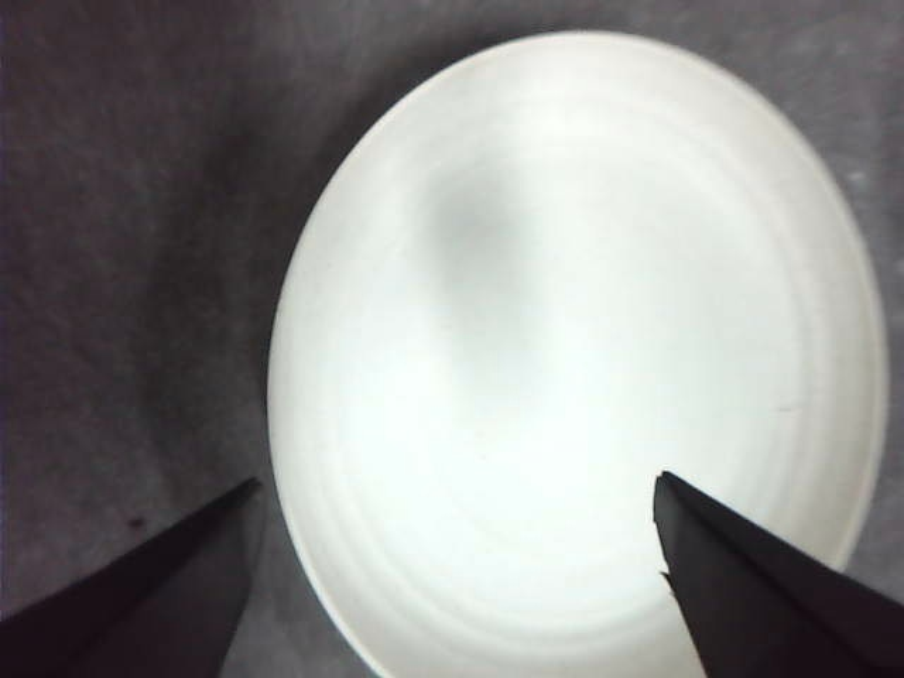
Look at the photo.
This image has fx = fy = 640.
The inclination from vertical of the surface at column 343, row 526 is 53°.
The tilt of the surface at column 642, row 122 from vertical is 55°.
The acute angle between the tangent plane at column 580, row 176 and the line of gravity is 86°.
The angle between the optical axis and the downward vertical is 19°.
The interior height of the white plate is 21 mm.
